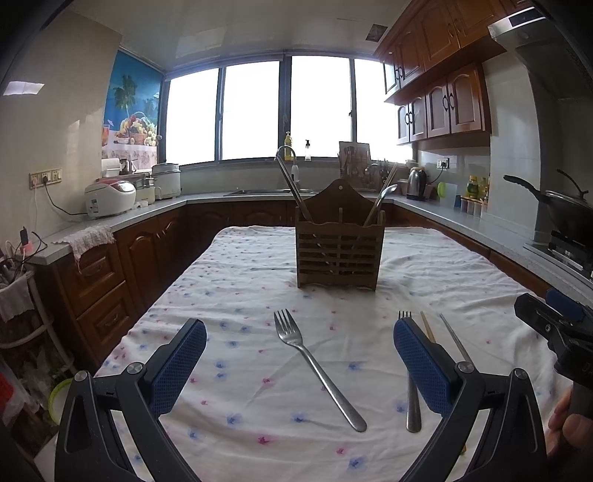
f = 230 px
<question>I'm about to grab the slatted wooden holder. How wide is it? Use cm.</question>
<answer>Approx. 14.3 cm.</answer>
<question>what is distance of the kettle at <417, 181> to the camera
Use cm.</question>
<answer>Approx. 138.9 cm.</answer>
